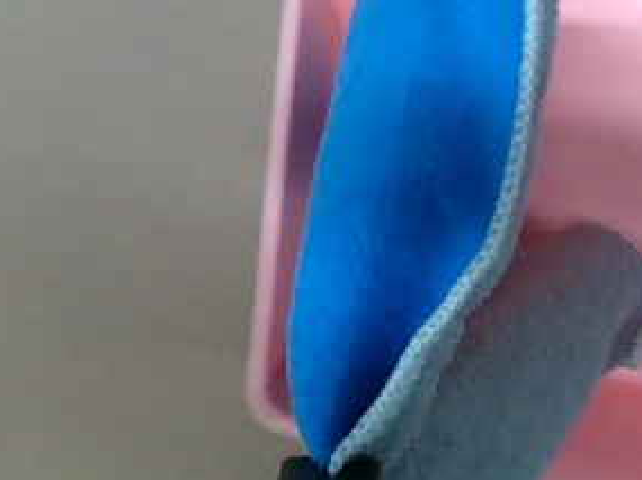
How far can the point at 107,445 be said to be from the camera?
50.6 centimetres

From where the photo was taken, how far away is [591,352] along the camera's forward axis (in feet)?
0.745

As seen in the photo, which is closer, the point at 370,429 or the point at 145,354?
the point at 370,429

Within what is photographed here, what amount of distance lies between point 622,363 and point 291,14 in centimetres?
20.9

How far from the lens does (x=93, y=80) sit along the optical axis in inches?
17.50

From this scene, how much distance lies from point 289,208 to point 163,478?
24.2cm

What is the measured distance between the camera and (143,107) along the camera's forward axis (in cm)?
43.8

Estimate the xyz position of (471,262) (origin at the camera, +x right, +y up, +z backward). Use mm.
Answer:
(26, -4, -150)

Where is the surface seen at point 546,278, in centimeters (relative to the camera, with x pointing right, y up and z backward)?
(6.4, -1.1, -24.3)

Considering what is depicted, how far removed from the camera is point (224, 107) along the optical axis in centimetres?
42.1

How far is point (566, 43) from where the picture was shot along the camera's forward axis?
348mm

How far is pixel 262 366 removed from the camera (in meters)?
0.334

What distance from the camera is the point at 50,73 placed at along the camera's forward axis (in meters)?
0.453

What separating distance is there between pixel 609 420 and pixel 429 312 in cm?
22.7

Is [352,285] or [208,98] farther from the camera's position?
[208,98]

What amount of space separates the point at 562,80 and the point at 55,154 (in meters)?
0.265

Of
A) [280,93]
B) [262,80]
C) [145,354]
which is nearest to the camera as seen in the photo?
[280,93]

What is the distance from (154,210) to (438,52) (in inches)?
12.55

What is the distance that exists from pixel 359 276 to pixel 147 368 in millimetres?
346

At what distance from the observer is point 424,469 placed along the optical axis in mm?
166

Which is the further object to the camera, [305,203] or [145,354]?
[145,354]

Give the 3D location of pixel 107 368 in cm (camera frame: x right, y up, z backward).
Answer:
(-11.6, -6.9, -49.1)

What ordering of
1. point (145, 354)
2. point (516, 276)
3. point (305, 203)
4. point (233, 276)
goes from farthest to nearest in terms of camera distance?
point (145, 354), point (233, 276), point (305, 203), point (516, 276)
